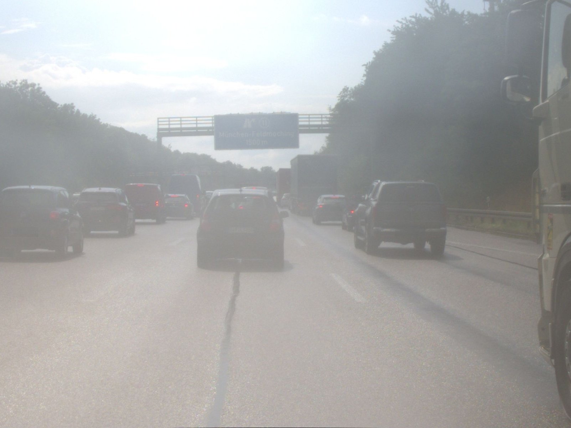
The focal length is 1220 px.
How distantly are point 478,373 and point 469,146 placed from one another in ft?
220

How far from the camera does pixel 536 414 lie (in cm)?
831

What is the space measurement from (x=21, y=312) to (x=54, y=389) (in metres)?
5.89

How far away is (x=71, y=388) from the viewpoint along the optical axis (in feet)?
31.0

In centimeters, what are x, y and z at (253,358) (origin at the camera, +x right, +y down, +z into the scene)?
(-29, 130, 1099)

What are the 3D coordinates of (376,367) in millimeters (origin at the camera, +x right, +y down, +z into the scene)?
(777, 1309, 10465)

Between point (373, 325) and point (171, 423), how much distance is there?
637cm

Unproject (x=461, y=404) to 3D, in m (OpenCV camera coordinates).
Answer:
(1.25, 1.34, 8.70)

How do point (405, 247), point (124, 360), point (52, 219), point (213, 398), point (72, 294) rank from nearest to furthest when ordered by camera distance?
1. point (213, 398)
2. point (124, 360)
3. point (72, 294)
4. point (52, 219)
5. point (405, 247)

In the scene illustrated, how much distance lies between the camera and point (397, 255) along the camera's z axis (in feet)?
95.1

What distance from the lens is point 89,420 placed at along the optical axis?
8.11 meters

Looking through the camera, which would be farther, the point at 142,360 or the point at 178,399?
the point at 142,360

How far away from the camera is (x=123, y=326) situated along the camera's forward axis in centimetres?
1354

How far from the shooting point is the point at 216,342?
12582 mm

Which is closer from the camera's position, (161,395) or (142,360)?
(161,395)

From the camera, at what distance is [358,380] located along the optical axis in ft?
33.0

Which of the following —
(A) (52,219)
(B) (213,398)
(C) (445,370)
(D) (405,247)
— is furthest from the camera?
(D) (405,247)

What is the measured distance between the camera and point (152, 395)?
29.6 ft

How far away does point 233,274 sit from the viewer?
22351mm

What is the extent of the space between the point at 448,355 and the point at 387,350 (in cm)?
57

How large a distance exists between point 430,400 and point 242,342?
12.5ft

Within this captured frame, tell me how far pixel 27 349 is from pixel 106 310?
359cm
